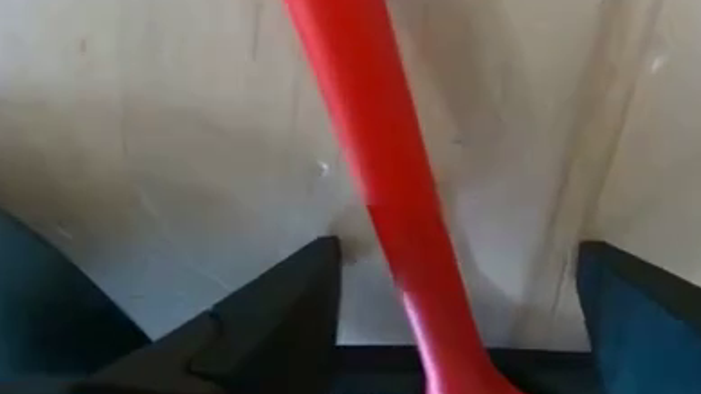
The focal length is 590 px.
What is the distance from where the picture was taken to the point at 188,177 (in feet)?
0.33

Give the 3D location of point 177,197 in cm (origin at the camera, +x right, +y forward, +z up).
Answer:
(-2.9, 10.1, 0.0)

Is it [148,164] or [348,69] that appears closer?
[348,69]

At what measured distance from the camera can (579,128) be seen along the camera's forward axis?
87 millimetres

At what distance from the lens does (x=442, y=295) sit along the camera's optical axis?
91 millimetres

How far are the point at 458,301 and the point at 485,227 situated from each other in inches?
0.53

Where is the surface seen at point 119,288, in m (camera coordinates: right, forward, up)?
(-0.042, 0.113, -0.017)

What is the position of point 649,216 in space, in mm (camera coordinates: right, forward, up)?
(50, 93, -3)

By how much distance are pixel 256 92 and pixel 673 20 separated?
0.203ft

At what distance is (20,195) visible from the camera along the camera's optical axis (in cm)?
10.5

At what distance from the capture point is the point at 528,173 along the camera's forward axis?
0.300ft

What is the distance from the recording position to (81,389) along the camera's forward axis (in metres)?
0.04

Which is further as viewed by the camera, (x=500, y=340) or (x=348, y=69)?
(x=500, y=340)

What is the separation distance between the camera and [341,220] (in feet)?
0.33

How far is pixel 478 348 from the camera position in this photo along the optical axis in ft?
0.32

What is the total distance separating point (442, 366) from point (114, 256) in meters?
0.06

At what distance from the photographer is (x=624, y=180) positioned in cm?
9.0

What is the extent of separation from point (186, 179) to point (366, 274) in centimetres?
3.4

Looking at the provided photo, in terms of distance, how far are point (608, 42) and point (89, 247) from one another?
93 millimetres

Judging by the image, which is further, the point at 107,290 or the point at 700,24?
the point at 107,290
